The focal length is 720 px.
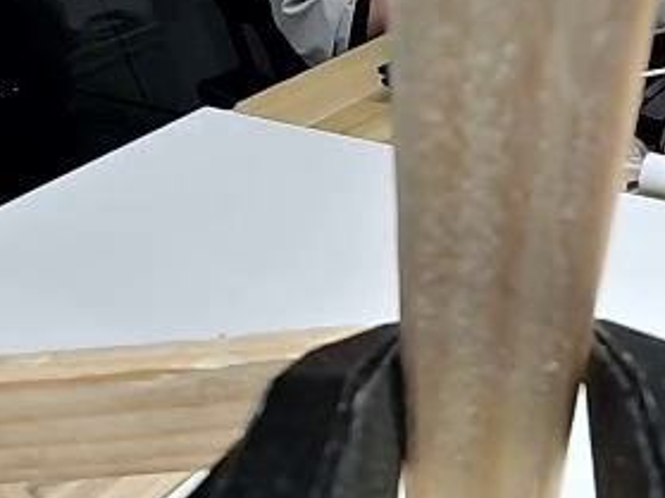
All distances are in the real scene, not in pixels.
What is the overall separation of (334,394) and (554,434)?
0.030 metres

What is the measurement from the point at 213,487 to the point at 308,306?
318 millimetres

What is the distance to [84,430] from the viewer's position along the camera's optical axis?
13.9 centimetres

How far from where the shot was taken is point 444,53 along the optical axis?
70 millimetres

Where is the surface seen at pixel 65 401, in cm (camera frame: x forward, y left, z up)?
(13.8, 4.5, -2.7)

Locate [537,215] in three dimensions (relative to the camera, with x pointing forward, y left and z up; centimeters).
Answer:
(7.3, -2.1, 0.4)

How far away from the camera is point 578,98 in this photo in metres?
0.068

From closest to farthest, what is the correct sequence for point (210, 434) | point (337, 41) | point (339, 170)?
1. point (210, 434)
2. point (339, 170)
3. point (337, 41)

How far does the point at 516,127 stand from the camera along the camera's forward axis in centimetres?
7.1

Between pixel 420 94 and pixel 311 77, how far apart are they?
67.1cm

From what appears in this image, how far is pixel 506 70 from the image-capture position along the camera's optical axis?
0.069 m

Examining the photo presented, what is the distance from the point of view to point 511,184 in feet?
0.239

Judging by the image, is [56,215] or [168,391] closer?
[168,391]

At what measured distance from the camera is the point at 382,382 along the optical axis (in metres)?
0.081

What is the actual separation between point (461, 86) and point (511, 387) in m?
0.035

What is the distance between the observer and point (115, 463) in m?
0.141

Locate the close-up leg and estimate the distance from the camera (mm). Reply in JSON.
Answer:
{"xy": [520, 34], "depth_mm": 67}

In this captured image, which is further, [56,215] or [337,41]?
[337,41]
